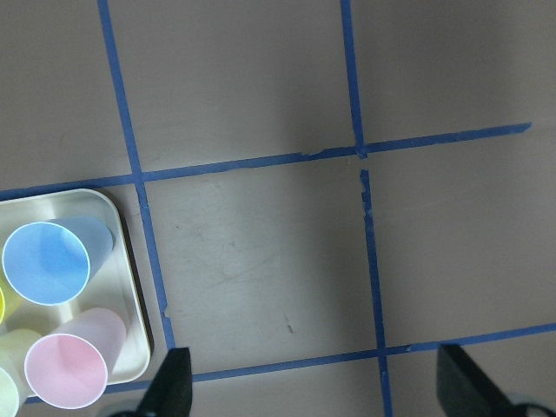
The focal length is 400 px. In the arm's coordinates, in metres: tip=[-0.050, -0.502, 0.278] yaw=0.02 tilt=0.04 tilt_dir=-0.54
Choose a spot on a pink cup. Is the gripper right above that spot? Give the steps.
Pink cup: at (68, 370)
Spot straight below the gripper: (284, 227)
Gap right in the picture ≈ -0.211 m
Gap up in the picture ≈ -0.120 m
Picture right, in the arm's axes = (cos(yaw), sin(yaw)) = (cos(0.02), sin(0.02)) = (1.000, 0.020)
Picture up, in the arm's axes = (-sin(yaw), cos(yaw)) = (-0.020, 1.000)
Move = gap right × picture right + gap up × picture up = -0.211 × (1.000, 0.020) + (-0.120) × (-0.020, 1.000) = (-0.209, -0.124) m
Goal = tip + move = (-0.050, -0.502) + (-0.209, -0.124) = (-0.259, -0.626) m
Length of the move = √((-0.209)² + (-0.124)²) = 0.243 m
Lined up (within 0.02 m)? 0.243 ≥ 0.02, so no
